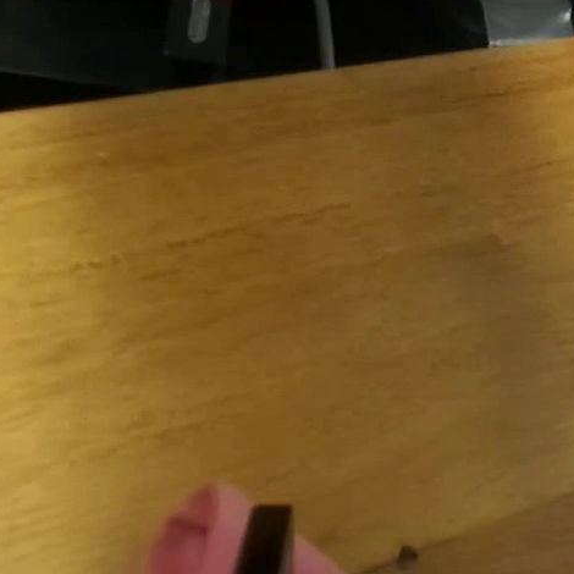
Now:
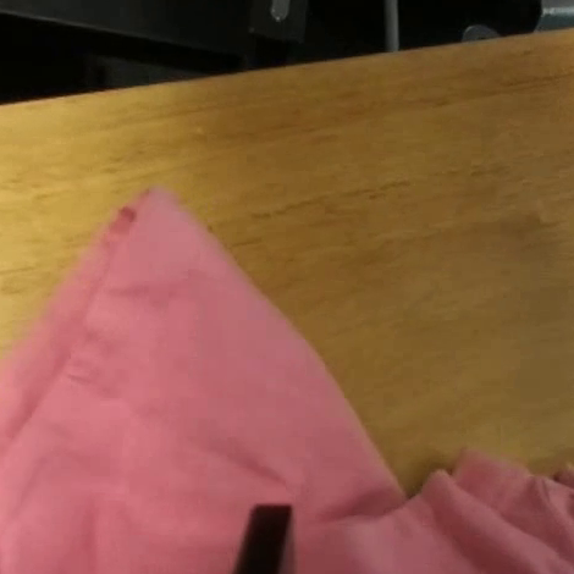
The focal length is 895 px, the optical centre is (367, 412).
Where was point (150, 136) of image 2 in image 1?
[45, 161]
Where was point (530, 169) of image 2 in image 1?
[485, 188]
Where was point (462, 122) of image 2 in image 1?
[405, 141]
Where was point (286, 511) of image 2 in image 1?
on the gripper
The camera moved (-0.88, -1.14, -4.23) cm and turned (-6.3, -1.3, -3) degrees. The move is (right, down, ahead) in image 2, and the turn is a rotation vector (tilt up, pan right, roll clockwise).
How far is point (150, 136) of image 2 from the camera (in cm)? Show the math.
Same point in image 1: (45, 161)
Lens distortion: small
With the camera's turn undone = (45, 161) rotated by (6.3, 1.3, 3) degrees = (72, 37)
Shift in y = 37 − 136 = -99 px
Pixels from centre = 37 − 412 = -375 px
Depth = (focal length × move down − pixels from centre × move ahead) ÷ shift = (895 × (-1.14) − (-375) × (-4.23)) ÷ (-99) = (-1020.3 − 1586.25) ÷ (-99) = -2606.55 ÷ (-99) = 26.3 cm
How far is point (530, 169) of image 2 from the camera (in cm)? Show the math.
Same point in image 1: (485, 188)
Lens distortion: small
With the camera's turn undone = (485, 188) rotated by (6.3, 1.3, 3) degrees = (525, 86)
Shift in y = 86 − 169 = -83 px
Pixels from centre = 86 − 412 = -326 px
Depth = (focal length × move down − pixels from centre × move ahead) ÷ shift = (895 × (-1.14) − (-326) × (-4.23)) ÷ (-83) = (-1020.3 − 1378.98) ÷ (-83) = -2399.28 ÷ (-83) = 28.9 cm
